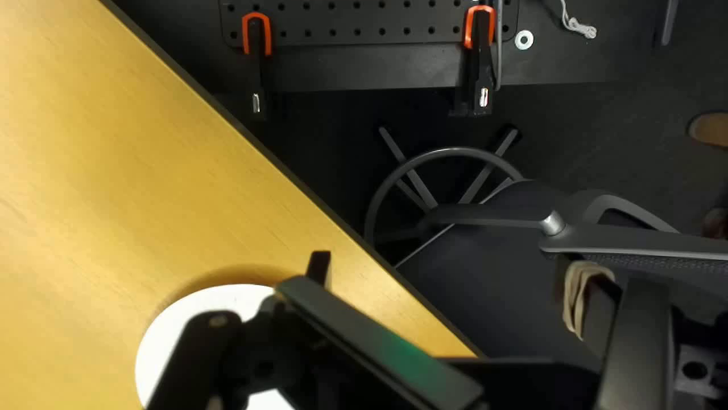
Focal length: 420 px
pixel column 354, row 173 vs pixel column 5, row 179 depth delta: 0.857 metres
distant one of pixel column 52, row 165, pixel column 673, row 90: pixel column 673, row 90
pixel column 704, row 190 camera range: 1.291 metres
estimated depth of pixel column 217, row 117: 0.359 metres
